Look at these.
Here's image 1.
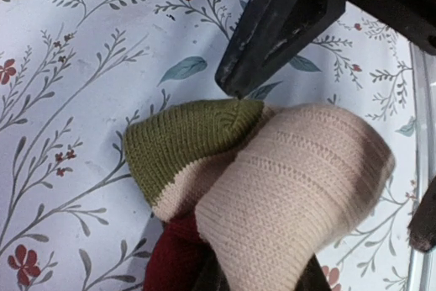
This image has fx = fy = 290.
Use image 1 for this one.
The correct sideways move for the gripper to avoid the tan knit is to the left.
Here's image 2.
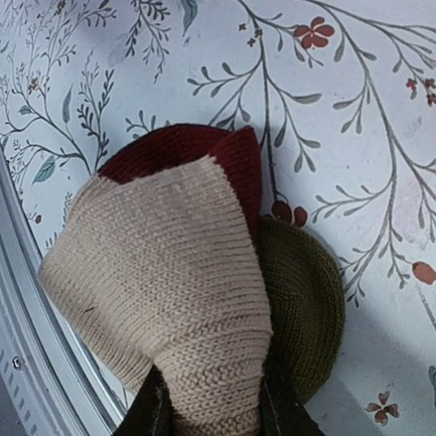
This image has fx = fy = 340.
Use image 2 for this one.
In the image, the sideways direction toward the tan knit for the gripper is left.
